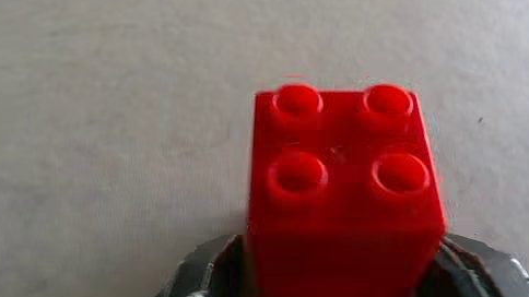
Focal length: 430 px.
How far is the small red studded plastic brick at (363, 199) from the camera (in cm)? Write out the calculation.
True size ≈ 3.2 cm
Edges: (249, 199), (438, 199)
Size in the image = 438 − 249 = 189 px
Depth = focal length × true size ÷ size in the image = 430 × 3.2 ÷ 189 = 7.3 cm
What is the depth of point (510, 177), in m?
0.118
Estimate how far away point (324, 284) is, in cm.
8.6
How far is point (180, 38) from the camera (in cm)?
15.3
